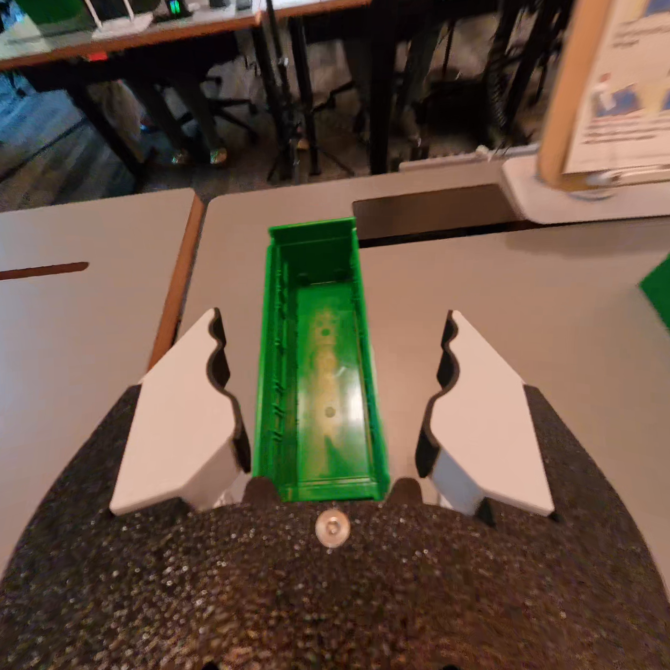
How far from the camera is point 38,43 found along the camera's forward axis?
116.5cm

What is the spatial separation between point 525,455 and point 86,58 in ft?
6.685

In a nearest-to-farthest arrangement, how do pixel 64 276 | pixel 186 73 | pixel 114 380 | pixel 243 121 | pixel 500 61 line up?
pixel 114 380
pixel 64 276
pixel 186 73
pixel 500 61
pixel 243 121

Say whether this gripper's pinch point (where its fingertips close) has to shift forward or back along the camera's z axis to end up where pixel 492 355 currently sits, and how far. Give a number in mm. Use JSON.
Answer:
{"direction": "back", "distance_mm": 55}

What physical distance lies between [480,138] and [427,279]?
73.36 inches

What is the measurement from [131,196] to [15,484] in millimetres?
478

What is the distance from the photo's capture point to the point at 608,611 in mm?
44

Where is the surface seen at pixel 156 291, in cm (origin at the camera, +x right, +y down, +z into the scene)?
(-26.2, -6.4, 41.3)

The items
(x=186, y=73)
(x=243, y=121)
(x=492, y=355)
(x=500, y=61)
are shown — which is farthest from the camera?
(x=243, y=121)

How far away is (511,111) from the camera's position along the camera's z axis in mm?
1634

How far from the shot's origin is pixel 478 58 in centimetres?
208.7

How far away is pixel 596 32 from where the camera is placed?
26.3 centimetres

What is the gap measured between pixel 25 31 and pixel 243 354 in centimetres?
207.3

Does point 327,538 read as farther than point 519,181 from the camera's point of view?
No

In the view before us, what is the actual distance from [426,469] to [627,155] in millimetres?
445

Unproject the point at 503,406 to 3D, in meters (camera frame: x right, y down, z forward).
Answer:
(0.047, 0.020, 0.079)

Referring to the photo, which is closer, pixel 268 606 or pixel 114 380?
pixel 268 606

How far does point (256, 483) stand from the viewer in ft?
0.198

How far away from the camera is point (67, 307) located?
16.47 inches

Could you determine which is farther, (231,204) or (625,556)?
(231,204)

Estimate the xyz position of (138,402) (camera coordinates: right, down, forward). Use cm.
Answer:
(-5.6, 1.9, 7.9)

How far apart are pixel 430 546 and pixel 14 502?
0.460 m

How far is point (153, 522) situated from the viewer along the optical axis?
2.13 inches

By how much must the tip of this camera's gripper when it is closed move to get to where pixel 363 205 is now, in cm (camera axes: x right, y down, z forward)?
(5.0, -21.2, 34.0)

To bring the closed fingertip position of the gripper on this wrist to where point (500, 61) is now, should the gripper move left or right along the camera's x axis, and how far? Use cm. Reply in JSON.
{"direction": "right", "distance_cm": 86.8}

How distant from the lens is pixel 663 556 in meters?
0.244

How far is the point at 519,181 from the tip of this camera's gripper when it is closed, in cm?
51.1
